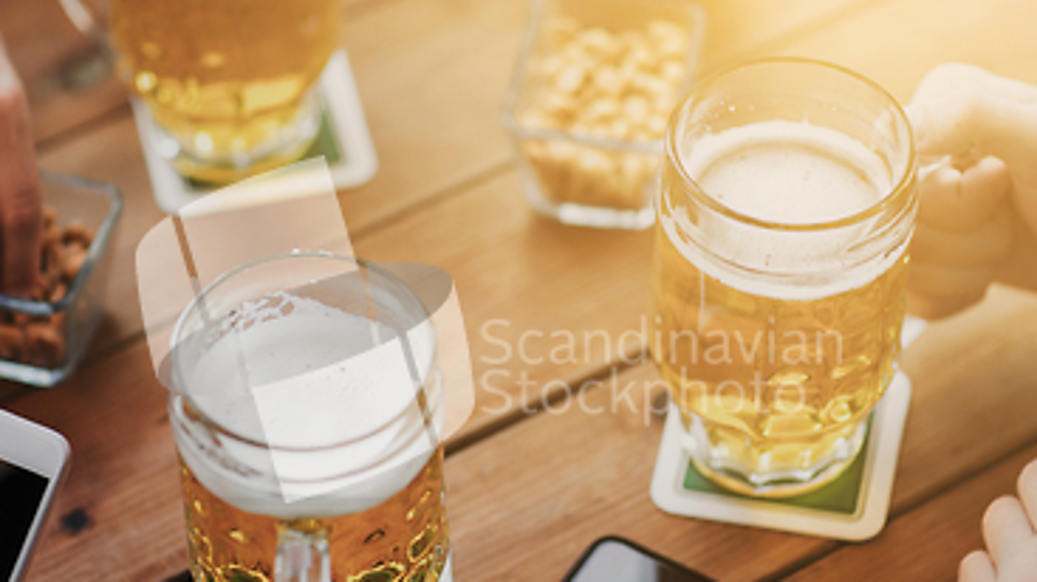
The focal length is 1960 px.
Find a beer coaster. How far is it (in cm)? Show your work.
Position in the image: (815, 507)
Endpoints: (662, 509), (899, 450)
Size in pixels = sqrt((899 - 662)^2 + (509 - 450)^2) = 244 px
Actual size ≈ 9.4 cm
Depth = focal length * actual size / size in pixels = 1960 * 9.4 / 244 = 75.5 cm
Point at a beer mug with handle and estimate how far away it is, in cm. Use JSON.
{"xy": [312, 470], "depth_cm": 60.9}
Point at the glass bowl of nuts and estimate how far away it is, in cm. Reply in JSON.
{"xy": [4, 317], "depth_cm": 77.5}
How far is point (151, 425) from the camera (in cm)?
77.9
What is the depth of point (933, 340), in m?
0.802
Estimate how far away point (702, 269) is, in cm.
67.2
